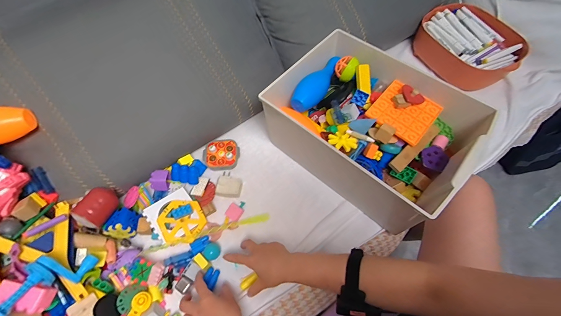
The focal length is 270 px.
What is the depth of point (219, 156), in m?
0.659
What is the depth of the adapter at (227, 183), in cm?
64.1
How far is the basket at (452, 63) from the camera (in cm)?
79.2
